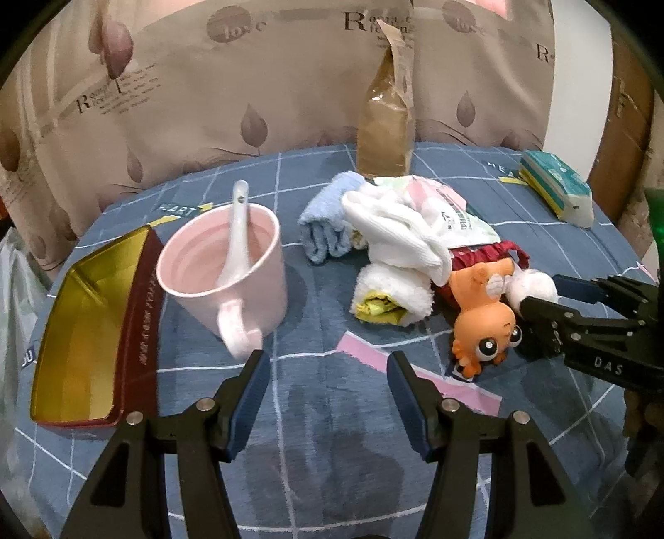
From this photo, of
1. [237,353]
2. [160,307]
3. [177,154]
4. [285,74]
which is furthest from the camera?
[177,154]

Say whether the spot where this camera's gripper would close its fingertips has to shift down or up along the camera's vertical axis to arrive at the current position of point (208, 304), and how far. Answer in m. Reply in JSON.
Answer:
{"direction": "up", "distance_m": 0.023}

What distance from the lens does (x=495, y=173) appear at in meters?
0.364

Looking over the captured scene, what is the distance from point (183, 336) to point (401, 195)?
256mm

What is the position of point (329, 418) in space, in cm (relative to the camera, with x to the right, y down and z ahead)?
(0.1, 8.9, 15.4)

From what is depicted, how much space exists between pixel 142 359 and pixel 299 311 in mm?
147

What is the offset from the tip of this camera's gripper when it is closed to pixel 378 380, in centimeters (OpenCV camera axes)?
(3.6, 3.2, 3.9)

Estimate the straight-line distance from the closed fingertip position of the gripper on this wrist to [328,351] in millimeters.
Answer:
59

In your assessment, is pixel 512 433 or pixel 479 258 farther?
pixel 479 258

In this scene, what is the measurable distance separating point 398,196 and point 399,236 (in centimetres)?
11.1

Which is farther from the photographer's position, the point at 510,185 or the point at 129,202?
the point at 129,202

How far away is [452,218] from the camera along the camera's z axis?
0.213 m

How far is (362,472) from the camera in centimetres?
12.8

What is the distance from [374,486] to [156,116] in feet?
2.034

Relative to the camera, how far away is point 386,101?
0.256 meters

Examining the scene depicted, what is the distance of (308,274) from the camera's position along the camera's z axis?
239 millimetres

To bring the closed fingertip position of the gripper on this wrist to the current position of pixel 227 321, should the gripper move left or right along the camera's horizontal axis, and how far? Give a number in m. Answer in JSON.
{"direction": "left", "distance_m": 0.055}

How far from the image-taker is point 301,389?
169mm

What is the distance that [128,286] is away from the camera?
0.836 ft

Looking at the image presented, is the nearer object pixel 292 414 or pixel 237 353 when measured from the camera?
pixel 237 353

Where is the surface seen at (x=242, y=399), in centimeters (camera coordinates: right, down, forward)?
(-3.0, 4.0, 7.8)

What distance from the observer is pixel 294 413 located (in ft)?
0.517

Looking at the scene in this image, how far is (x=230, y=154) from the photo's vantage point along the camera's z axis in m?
0.444

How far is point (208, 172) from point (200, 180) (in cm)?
3.3

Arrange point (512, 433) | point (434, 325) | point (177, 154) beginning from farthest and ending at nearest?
point (177, 154)
point (434, 325)
point (512, 433)

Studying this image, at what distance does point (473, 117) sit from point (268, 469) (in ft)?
2.206

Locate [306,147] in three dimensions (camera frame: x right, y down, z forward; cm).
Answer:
(-4.2, -27.7, 45.9)
